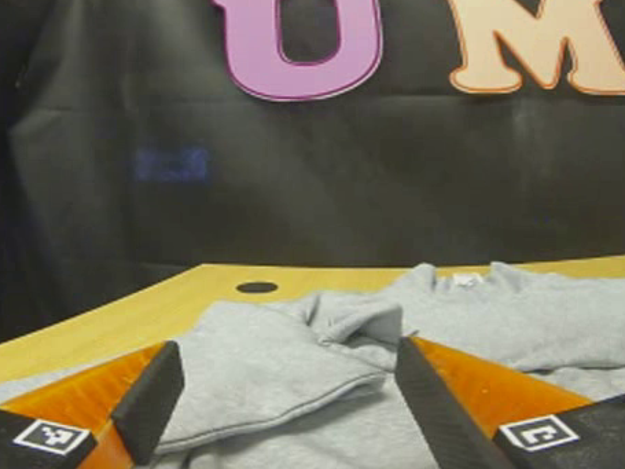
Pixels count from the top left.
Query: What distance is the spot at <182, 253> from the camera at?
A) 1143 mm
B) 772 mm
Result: B
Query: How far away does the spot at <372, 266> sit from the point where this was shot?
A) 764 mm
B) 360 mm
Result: A
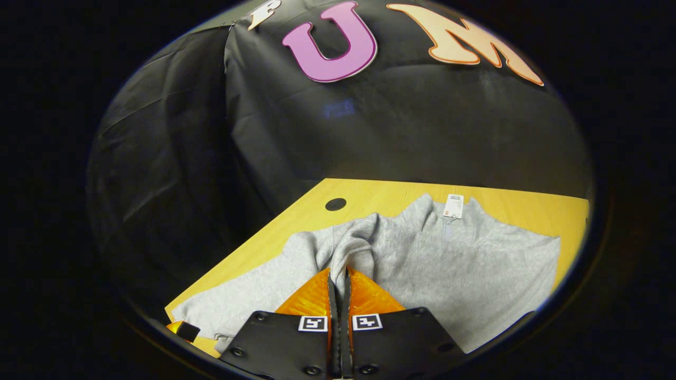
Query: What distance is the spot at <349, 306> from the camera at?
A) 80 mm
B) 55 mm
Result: A
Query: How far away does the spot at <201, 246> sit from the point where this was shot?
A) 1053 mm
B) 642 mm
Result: B
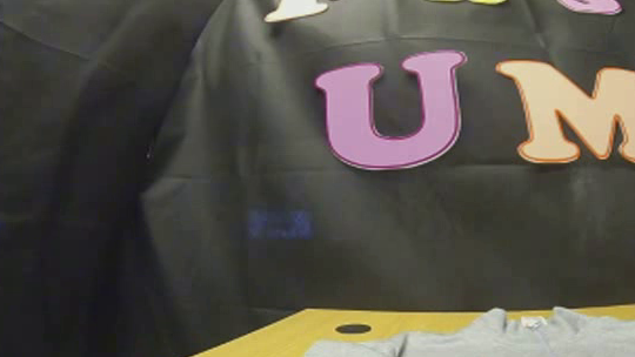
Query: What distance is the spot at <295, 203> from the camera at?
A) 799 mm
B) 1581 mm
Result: A
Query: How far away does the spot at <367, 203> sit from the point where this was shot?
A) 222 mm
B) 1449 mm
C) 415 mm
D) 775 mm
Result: D
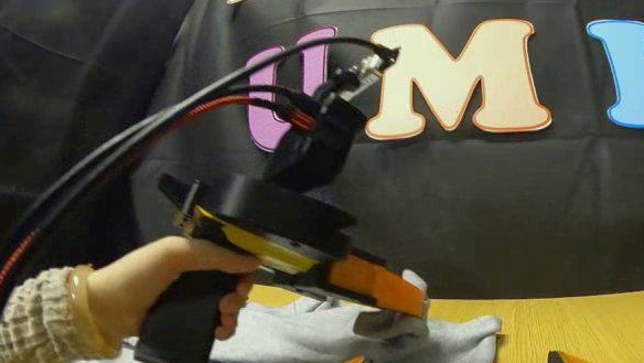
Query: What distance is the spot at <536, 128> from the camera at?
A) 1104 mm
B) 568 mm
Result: B
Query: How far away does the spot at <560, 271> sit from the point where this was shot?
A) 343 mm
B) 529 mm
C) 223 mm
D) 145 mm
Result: B
